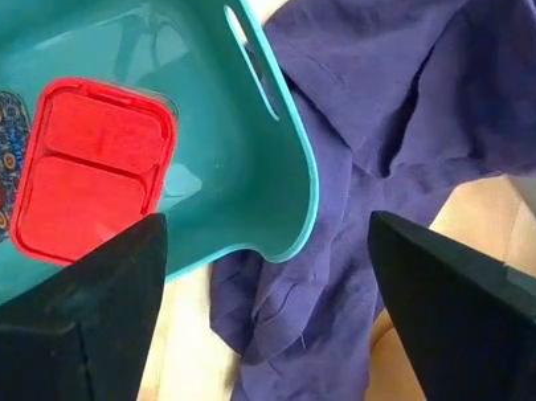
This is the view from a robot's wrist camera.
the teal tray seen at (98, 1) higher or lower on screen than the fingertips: Higher.
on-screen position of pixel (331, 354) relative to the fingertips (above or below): Below.
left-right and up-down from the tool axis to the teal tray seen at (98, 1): 7.0 centimeters left, then 5.6 centimeters up.
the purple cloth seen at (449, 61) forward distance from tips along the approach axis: 8.2 centimeters.
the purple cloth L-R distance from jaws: 8.2 centimeters right.
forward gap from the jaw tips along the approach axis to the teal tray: 12.5 centimeters.
